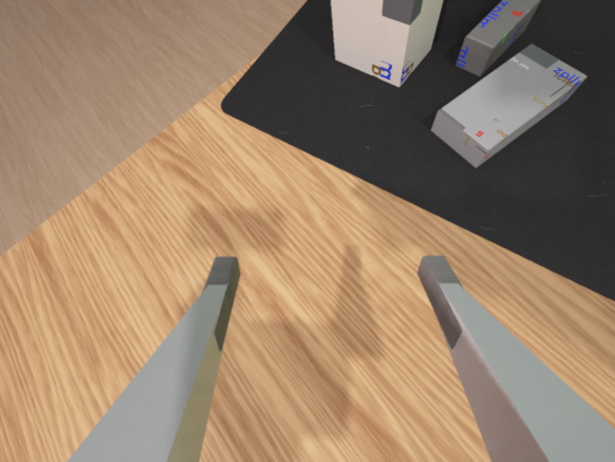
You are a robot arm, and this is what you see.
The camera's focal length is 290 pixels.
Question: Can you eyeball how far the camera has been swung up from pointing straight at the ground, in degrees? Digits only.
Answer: 22

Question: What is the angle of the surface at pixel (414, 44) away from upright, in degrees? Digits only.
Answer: 0

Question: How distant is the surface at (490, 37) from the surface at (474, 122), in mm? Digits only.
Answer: 76

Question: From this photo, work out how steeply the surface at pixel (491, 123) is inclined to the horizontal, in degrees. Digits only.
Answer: 0

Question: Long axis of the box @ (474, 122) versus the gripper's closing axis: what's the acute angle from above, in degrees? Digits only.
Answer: 35

